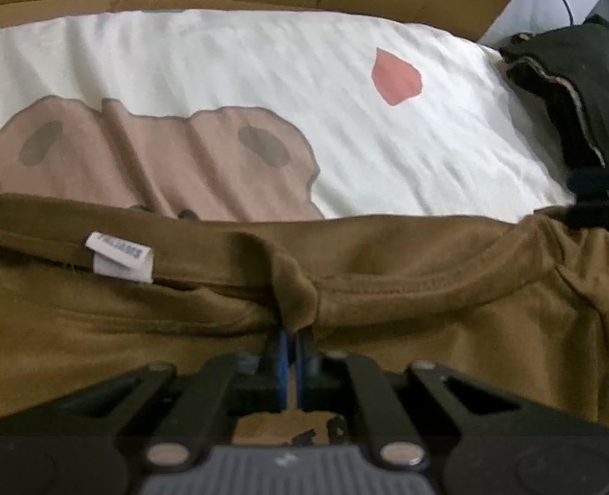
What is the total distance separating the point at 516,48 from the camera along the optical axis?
0.366 metres

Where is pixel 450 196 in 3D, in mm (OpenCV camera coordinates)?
(99, -34, 257)

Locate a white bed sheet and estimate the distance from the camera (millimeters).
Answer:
(235, 67), 258 millimeters

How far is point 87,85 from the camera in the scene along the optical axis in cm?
21.0

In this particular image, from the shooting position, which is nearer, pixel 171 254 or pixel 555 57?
pixel 171 254

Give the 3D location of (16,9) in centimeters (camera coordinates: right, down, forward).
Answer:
(-26.1, -21.9, 24.6)

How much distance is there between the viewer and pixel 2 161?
169 millimetres

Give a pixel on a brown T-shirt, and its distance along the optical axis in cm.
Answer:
(19,325), 13.1 cm

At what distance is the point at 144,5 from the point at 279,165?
229 millimetres

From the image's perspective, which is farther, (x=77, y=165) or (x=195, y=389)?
(x=77, y=165)

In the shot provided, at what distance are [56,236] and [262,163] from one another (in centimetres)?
12.1

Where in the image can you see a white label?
(121,261)

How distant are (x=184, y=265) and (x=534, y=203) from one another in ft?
0.895

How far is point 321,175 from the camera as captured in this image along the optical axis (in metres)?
0.231

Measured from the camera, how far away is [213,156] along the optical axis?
0.693ft

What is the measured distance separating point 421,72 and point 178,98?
0.719 feet

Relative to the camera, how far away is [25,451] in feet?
0.167

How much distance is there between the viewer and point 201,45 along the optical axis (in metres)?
0.262

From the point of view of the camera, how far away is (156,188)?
0.618 ft
